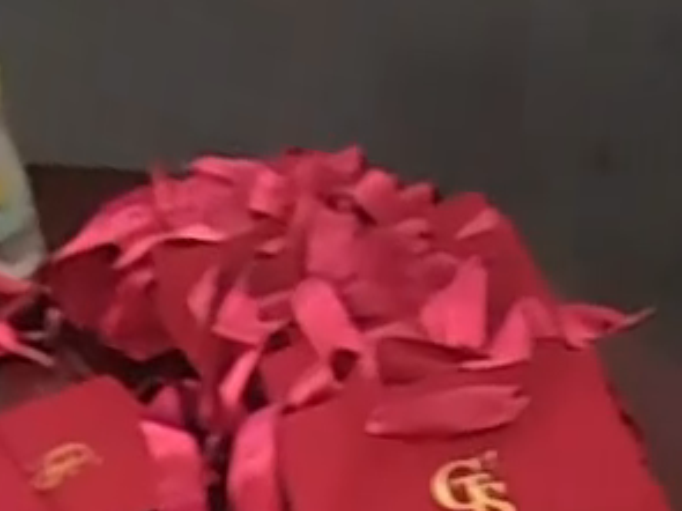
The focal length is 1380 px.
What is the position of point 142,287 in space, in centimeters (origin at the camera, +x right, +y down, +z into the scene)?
(-10.4, 1.8, 75.7)

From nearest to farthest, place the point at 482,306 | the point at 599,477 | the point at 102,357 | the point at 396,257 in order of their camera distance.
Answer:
1. the point at 599,477
2. the point at 482,306
3. the point at 396,257
4. the point at 102,357

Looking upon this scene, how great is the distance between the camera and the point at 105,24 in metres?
1.030

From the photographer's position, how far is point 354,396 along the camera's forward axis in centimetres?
56.9

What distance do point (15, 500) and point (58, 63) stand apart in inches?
20.19

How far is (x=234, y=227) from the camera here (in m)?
0.716

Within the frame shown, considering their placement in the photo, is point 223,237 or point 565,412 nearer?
point 565,412

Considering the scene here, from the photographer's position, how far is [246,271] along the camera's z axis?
671mm

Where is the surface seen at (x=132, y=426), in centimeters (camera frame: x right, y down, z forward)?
(-10.1, 8.4, 69.4)

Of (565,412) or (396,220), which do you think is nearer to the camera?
(565,412)

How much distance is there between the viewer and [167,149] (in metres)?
1.252

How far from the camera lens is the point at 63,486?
675mm

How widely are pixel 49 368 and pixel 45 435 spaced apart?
10.5 cm

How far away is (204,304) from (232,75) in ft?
1.571

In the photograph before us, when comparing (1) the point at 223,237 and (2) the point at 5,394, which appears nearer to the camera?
(1) the point at 223,237

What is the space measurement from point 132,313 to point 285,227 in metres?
0.115

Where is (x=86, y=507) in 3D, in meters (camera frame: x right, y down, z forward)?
(-0.119, 0.119, 0.669)

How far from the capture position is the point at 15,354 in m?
0.815

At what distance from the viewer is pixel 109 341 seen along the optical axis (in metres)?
0.799

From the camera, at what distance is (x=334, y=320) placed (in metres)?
0.621

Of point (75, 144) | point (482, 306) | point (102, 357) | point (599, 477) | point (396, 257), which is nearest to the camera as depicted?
point (599, 477)

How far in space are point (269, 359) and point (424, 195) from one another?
144mm
